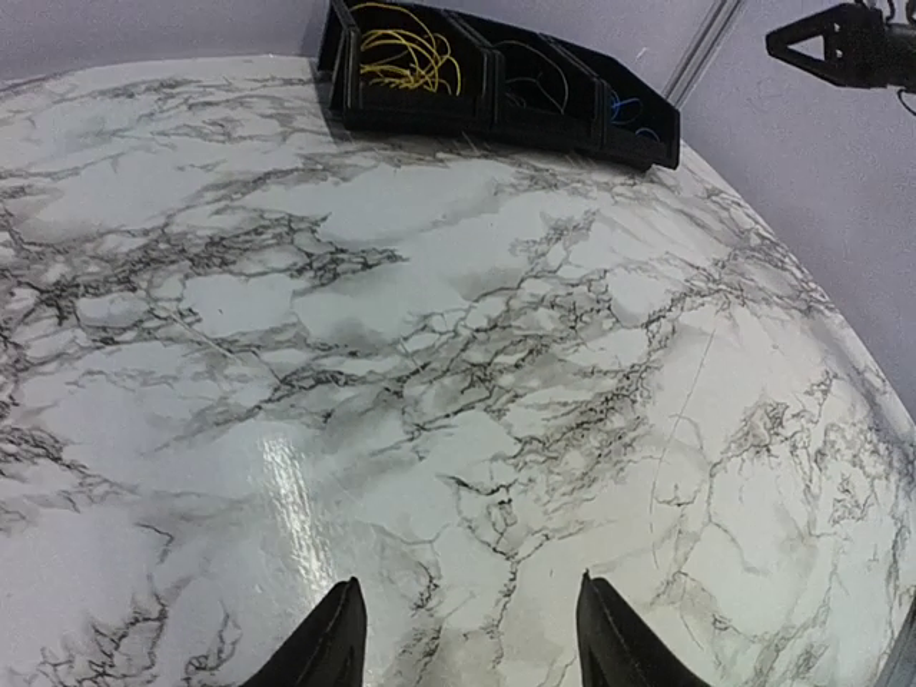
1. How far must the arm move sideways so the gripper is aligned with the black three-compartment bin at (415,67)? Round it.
Roughly 5 cm to the left.
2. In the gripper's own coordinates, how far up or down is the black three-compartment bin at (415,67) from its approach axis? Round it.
Move the gripper 16 cm up.
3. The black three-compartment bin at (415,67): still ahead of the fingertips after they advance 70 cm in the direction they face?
Nope
